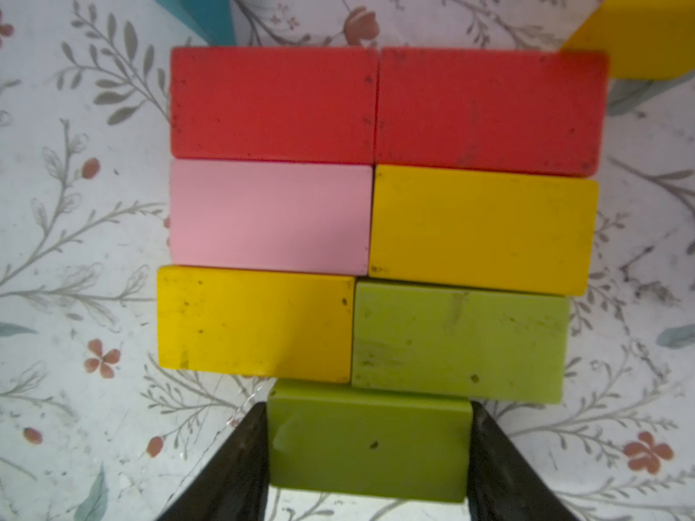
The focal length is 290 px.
**Question:** Tell me the distance from the camera to the yellow block at column 377, row 216. Measure in centimeters. Number only.
**Answer:** 8.3

**Question:** What's the real length of the yellow block at column 377, row 216, longest dimension, in centimeters? Number only.
**Answer:** 6.0

**Question:** Camera distance of the lime-green block at column 368, row 447, in centimeters? Number only.
**Answer:** 8.5

